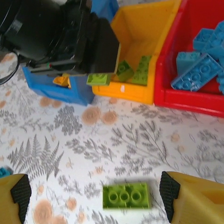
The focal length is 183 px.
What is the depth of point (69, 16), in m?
0.16
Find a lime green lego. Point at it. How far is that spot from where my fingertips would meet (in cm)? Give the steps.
Where the fingertips would meet: at (95, 181), depth ≈ 9.3 cm
Lime green lego: at (126, 196), depth ≈ 24.7 cm
Forward = object depth - fingertip depth = 24.7 - 9.3 = 15.4 cm
Right of the fingertips ≈ 4.5 cm
Down from the fingertips ≈ 8.0 cm
Straight-line distance = √(forward² + right² + down²) = √(15.4² + 4.5² + 8.0²) = 17.9 cm
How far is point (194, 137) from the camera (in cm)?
26.1
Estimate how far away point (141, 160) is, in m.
0.28
